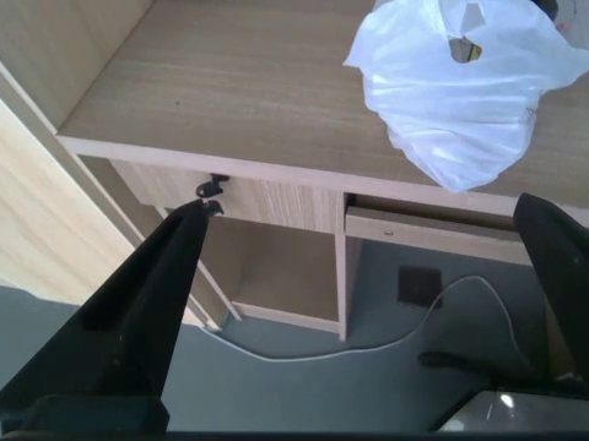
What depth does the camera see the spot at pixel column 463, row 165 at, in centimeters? 34.8 cm
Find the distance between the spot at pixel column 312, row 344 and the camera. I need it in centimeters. 99.1 cm
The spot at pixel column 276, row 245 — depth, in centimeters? 100.6 cm
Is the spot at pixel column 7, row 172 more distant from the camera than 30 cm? yes
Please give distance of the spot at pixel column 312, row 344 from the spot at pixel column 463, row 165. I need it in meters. 0.744 m
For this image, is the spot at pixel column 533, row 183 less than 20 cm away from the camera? no
